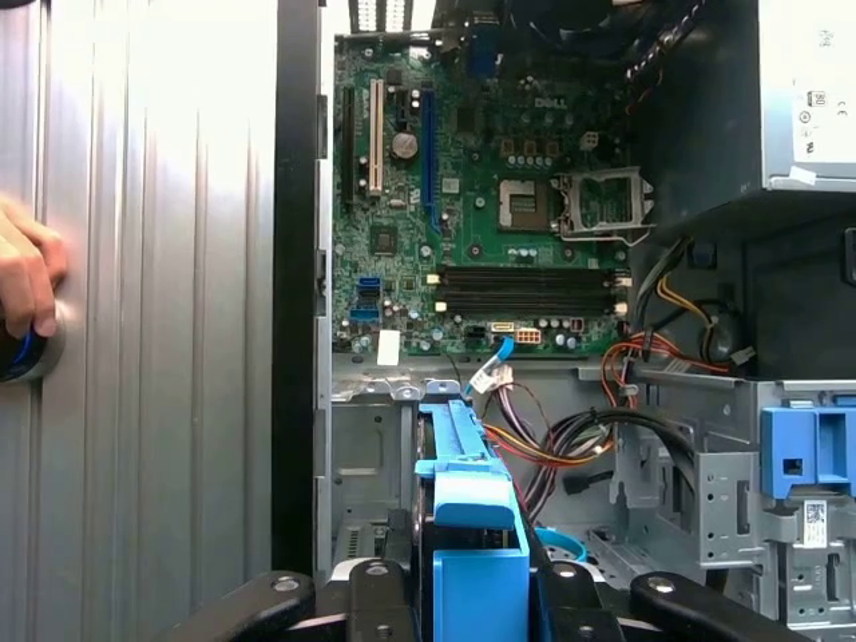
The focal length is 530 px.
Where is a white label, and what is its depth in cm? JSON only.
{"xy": [816, 507], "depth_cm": 27.8}
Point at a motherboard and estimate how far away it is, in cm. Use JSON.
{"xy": [486, 190], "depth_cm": 41.8}
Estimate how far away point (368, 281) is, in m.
0.400
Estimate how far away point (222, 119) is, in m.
0.418
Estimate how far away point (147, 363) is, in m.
0.410
